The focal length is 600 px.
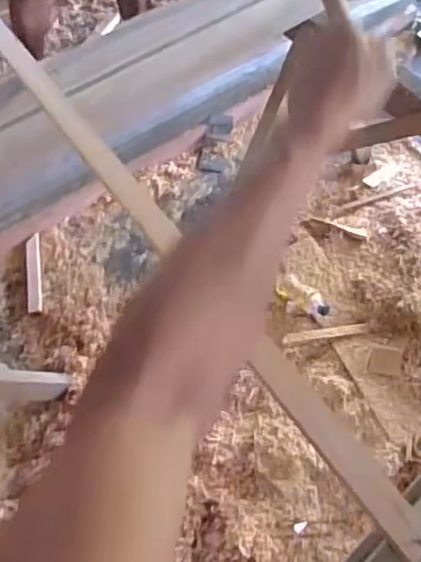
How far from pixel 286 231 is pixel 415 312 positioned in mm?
1248

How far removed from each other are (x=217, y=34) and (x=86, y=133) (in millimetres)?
1226

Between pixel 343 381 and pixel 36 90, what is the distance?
1.022 m

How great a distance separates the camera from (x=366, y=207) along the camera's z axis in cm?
188.6

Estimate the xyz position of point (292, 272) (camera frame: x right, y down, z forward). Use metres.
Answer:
(0.242, -0.031, 1.717)

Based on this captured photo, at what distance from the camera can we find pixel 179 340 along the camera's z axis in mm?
362

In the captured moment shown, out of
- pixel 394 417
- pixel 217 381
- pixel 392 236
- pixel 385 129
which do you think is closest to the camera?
pixel 217 381

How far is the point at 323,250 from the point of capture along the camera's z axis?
177.6cm

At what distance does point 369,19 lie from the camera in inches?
86.34

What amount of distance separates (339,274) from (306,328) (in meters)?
0.185

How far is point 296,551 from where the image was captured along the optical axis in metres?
1.393

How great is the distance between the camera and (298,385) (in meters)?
0.681

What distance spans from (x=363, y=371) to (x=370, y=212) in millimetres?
552

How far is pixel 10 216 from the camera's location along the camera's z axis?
1877 mm

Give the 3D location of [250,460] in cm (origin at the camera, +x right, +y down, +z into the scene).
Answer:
(10.4, 40.6, 146.5)

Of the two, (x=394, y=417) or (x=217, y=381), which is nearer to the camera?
(x=217, y=381)

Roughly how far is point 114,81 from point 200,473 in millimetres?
1199

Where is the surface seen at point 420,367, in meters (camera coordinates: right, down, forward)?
(0.539, 0.217, 1.511)

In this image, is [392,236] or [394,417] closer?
[394,417]

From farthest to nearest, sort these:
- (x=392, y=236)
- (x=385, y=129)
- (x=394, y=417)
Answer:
(x=392, y=236) → (x=394, y=417) → (x=385, y=129)

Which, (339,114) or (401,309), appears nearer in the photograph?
(339,114)

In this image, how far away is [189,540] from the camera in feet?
4.536

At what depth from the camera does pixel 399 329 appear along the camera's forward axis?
1554 millimetres
